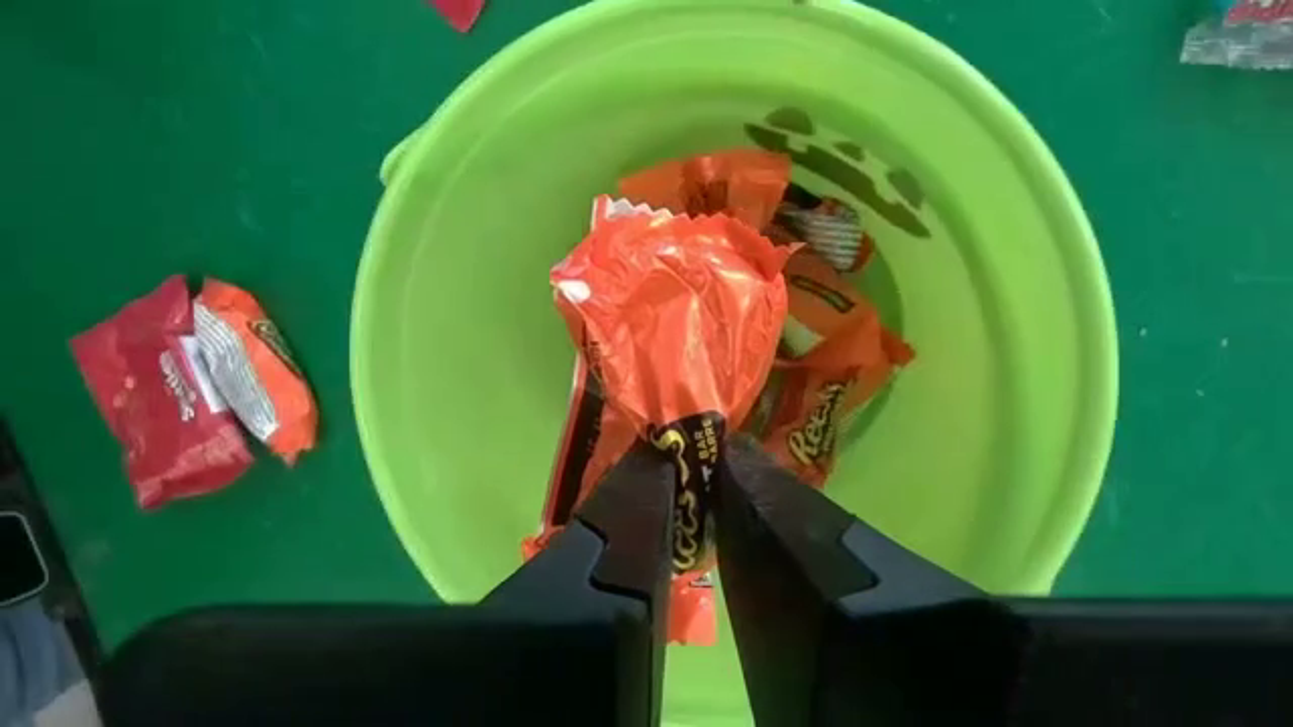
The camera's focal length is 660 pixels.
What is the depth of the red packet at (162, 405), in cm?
30.4
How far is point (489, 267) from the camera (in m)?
0.171
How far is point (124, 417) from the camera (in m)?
0.298
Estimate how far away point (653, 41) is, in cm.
13.0
